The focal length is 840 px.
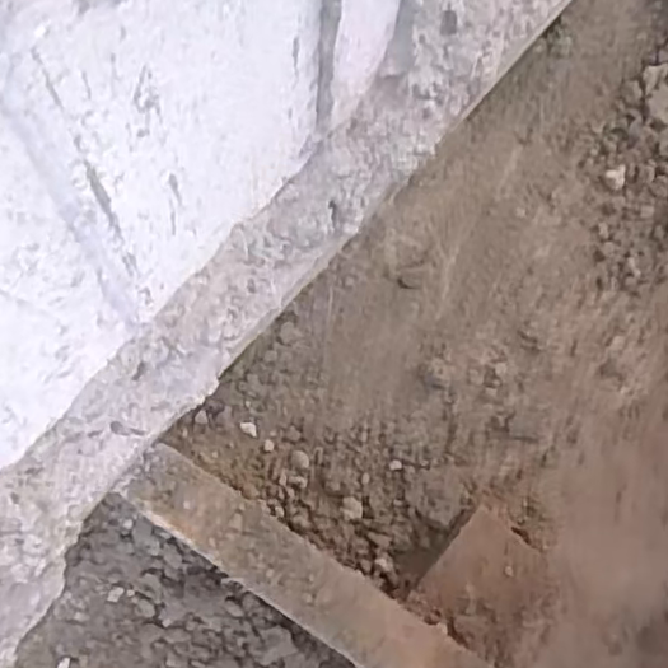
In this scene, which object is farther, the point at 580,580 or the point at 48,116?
the point at 580,580

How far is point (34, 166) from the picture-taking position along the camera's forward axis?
0.744ft

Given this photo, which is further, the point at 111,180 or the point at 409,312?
the point at 409,312

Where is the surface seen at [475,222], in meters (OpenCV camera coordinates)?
(0.093, -0.073, 0.581)

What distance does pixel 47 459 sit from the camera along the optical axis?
0.359 meters

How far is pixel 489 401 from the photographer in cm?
56.5

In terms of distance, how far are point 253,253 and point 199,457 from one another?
0.161 metres

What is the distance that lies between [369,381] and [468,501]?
10.1cm

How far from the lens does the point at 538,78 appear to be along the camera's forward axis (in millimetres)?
595

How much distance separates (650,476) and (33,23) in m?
0.496

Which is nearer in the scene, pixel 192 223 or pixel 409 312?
pixel 192 223

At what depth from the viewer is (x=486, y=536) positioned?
0.506 m

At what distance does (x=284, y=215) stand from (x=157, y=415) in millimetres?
112

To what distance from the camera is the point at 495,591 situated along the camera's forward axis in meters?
0.495

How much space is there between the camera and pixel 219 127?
0.303 m

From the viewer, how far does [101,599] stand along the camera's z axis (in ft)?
1.578

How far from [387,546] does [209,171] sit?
0.293 m

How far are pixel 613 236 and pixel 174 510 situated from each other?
35.6 cm

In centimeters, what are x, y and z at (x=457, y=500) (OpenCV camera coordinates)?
(8.0, 10.8, 53.9)

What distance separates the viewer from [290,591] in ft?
1.422

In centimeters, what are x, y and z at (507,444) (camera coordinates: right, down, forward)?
(11.5, 7.4, 56.1)

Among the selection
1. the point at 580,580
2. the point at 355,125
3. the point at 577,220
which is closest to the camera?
the point at 355,125

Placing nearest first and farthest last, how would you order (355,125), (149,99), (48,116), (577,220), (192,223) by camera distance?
(48,116)
(149,99)
(192,223)
(355,125)
(577,220)
